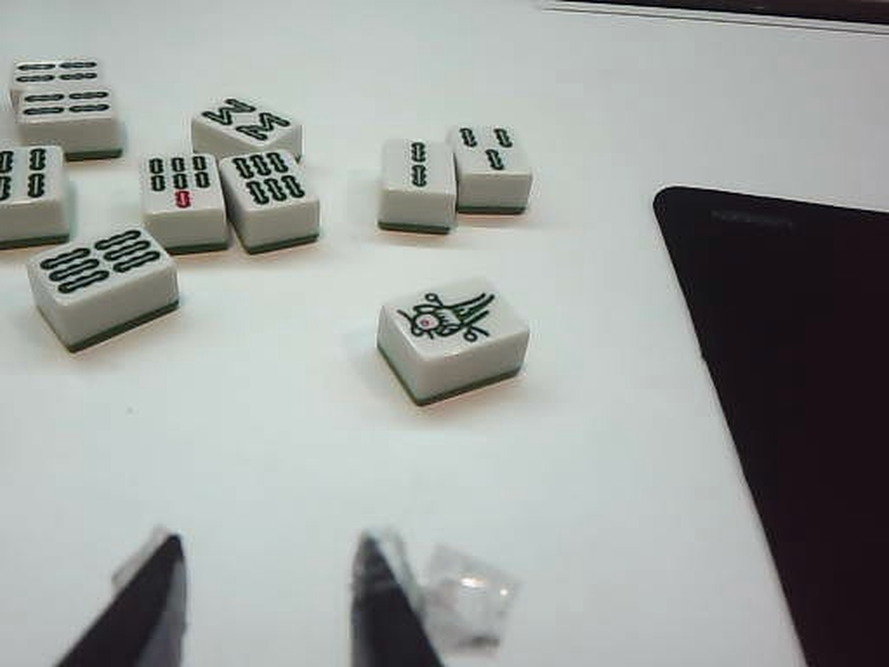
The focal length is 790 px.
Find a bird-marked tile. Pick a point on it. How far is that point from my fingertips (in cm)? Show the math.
Where the fingertips would meet: pixel (271, 568), depth ~ 9.5 cm
Bird-marked tile: pixel (454, 337), depth ~ 26.4 cm
Ahead = object depth - fingertip depth = 26.4 - 9.5 = 16.9 cm
Right of the fingertips ~ 4.5 cm
Down from the fingertips ~ -0.9 cm
Straight-line distance = sqrt(ahead**2 + right**2 + down**2) = sqrt(16.9**2 + 4.5**2 + (-0.9)**2) = 17.5 cm
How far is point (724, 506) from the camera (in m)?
0.243
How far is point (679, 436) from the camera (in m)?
0.264
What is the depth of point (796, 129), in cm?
44.5
